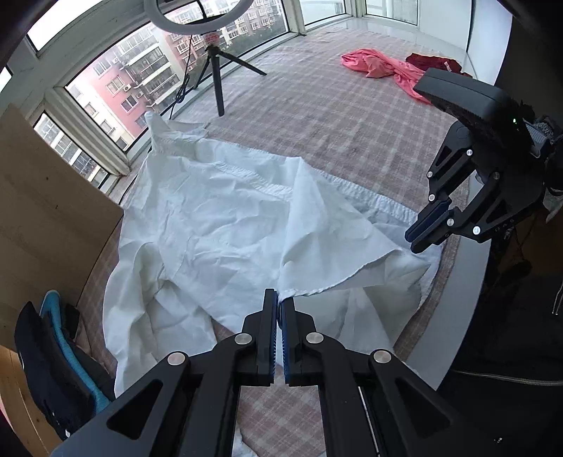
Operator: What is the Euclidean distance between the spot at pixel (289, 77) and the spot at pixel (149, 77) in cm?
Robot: Close to 41.0 centimetres.
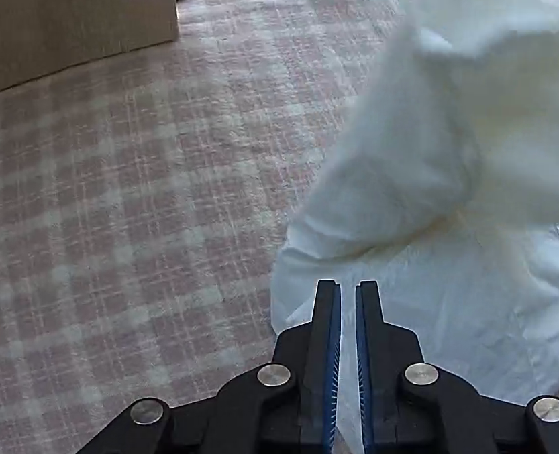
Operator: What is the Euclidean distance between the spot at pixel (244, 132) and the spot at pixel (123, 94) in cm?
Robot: Close to 11.0 centimetres.
